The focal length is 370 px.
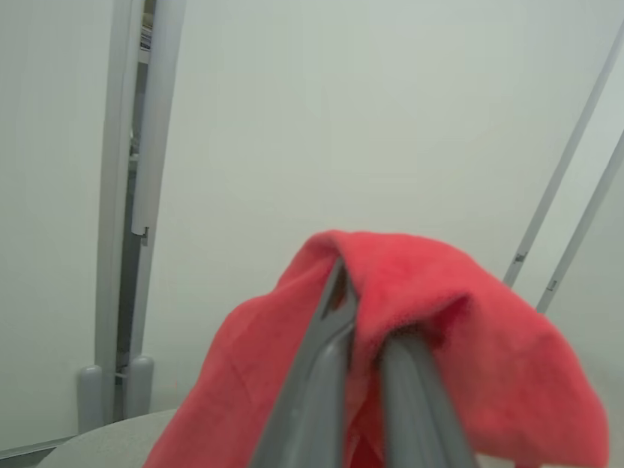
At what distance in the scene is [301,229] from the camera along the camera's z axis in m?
0.751

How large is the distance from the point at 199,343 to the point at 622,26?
4.206 feet

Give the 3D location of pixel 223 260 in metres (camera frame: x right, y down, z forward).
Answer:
(-0.161, 0.050, 0.706)

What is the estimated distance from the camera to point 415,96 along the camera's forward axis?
0.731 m

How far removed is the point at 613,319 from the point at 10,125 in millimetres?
1161

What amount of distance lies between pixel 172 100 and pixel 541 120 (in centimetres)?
94.8

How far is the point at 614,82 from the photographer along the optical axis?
2.789ft

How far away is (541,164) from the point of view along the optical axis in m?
1.056

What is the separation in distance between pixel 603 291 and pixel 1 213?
1.156 meters

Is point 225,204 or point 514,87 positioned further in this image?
point 514,87

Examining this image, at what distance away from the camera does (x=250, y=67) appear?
1.894 ft

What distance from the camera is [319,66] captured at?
620 millimetres

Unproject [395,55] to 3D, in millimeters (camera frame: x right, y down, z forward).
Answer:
(154, -332, 672)

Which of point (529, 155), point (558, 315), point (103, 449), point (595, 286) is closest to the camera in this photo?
point (103, 449)

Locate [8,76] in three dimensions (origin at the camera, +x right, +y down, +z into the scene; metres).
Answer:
(-0.354, -0.185, 0.470)

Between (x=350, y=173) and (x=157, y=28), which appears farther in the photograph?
(x=350, y=173)

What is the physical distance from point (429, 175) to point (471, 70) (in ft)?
0.801

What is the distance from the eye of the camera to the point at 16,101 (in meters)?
0.482

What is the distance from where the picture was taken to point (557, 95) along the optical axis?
0.944 m

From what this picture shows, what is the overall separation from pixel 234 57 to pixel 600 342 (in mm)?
987

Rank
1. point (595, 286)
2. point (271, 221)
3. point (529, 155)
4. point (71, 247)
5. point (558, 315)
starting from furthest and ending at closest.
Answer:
point (529, 155)
point (558, 315)
point (595, 286)
point (271, 221)
point (71, 247)

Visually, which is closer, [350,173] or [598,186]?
[350,173]

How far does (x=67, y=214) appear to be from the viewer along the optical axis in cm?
56.2
